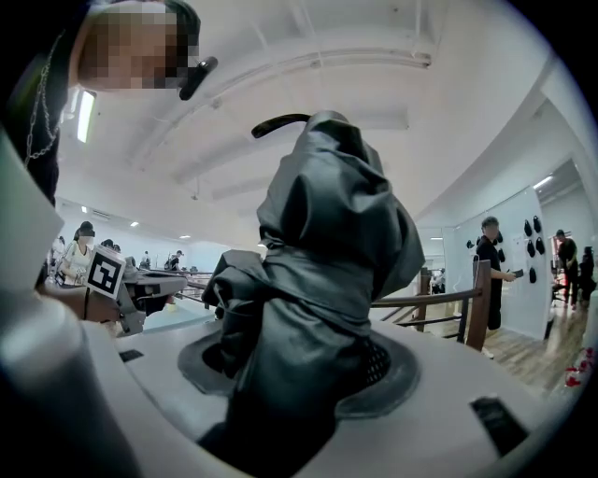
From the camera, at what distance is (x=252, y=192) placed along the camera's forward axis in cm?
416.7

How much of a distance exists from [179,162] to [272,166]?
7.247 ft

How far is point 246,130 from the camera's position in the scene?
2.035 m

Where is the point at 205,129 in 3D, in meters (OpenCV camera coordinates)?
(-1.633, -1.947, 1.795)

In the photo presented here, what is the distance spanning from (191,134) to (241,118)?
3.318 feet

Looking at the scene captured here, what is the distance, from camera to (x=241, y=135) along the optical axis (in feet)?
7.018

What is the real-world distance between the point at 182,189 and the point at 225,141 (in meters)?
2.321

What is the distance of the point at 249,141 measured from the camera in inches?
90.79

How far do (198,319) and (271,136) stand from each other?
2983mm

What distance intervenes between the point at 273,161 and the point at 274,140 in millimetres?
648

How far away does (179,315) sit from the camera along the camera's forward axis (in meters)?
1.007

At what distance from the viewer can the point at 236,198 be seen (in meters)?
4.391

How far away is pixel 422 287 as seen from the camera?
187.5cm

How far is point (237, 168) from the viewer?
303.5cm

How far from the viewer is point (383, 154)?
2492mm

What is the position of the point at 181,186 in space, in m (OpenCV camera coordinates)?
(-3.354, -1.572, 3.197)

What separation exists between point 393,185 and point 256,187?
3.643 m

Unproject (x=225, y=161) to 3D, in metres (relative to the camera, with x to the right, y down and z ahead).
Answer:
(-1.661, -1.793, 2.736)
